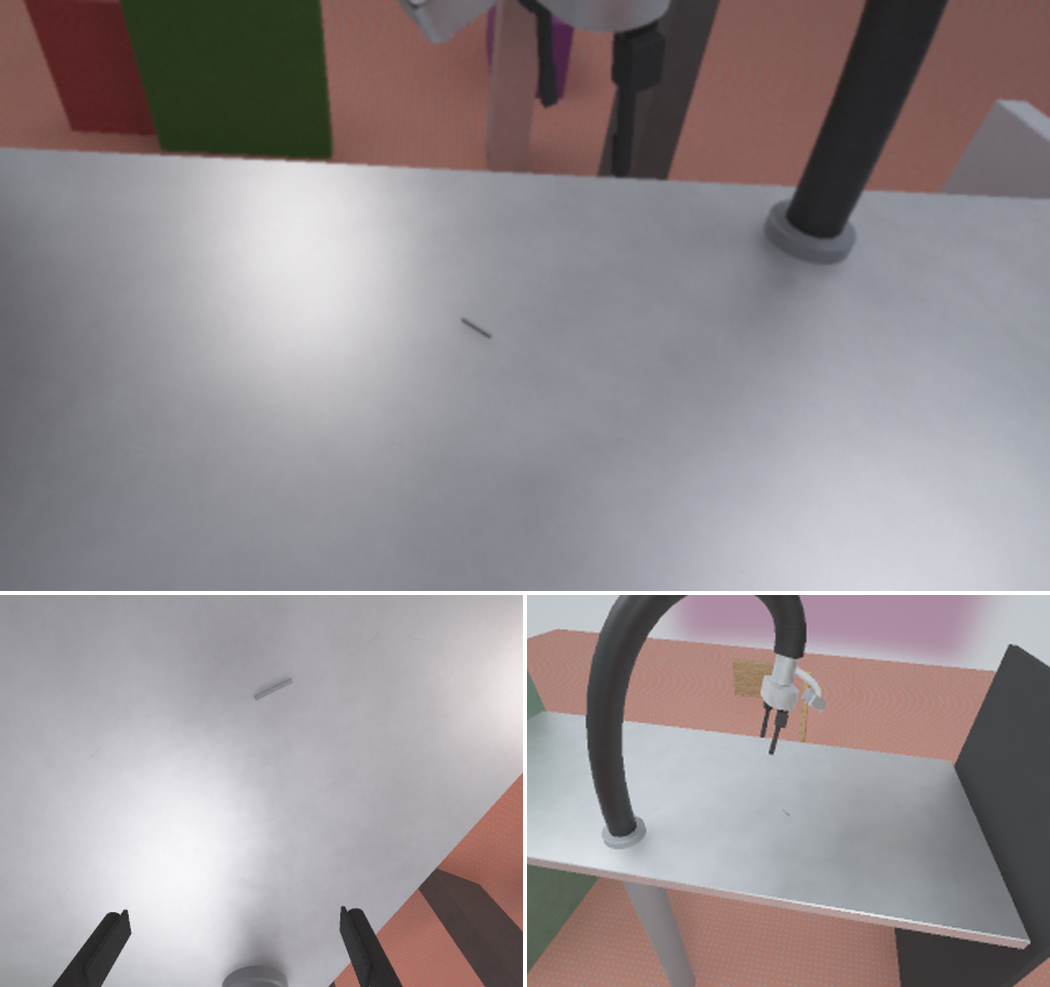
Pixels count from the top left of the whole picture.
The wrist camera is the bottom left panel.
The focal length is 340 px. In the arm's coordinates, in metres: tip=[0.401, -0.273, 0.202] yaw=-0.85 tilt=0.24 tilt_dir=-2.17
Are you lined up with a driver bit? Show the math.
Driver bit: at (273, 688)
Going straight down, the gripper lands at: (233, 748)
Offset right in the image ≈ 0.032 m
Offset up in the image ≈ 0.046 m
Image right, in the arm's axes = (cos(yaw), sin(yaw)) = (cos(-0.85), sin(-0.85)) = (0.660, -0.751)
Image up, in the arm's axes = (-sin(yaw), cos(yaw)) = (0.751, 0.660)
Move = offset right × image right + offset up × image up = 0.032 × (0.660, -0.751) + 0.046 × (0.751, 0.660) = (0.056, 0.006) m
Target = tip + move = (0.401, -0.273) + (0.056, 0.006) = (0.457, -0.267) m
Distance to move = √(0.056² + 0.006²) = 0.056 m
Lined up (within 0.02 m)? 0.056 ≥ 0.02, so no
